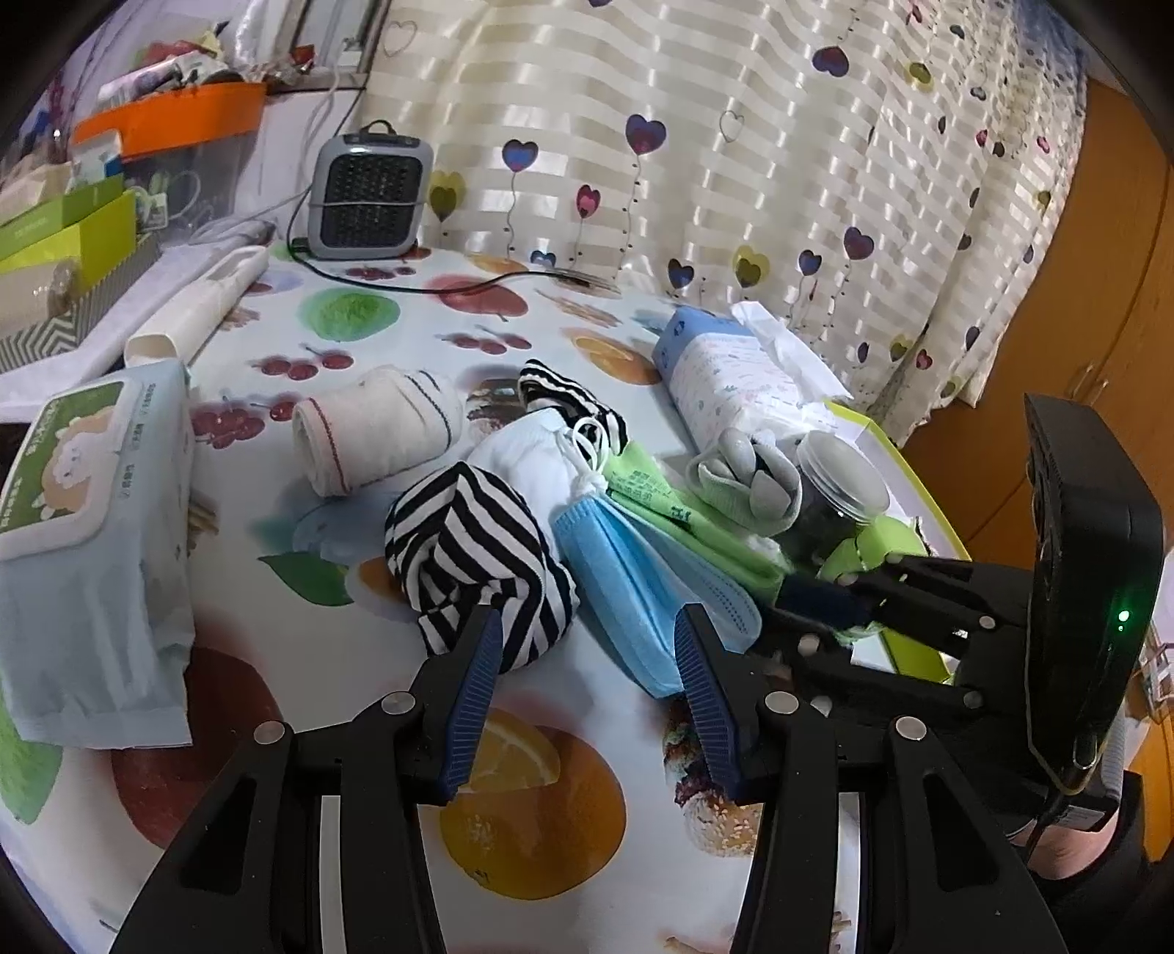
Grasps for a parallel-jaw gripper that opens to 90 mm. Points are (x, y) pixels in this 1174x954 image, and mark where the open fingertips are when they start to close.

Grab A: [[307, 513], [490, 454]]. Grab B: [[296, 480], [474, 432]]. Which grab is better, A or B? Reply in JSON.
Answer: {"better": "B", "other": "slips"}

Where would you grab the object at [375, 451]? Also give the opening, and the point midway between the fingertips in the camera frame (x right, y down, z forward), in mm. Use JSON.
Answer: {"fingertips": [[294, 473], [467, 423]], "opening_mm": 90, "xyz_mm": [-92, -24, 193]}

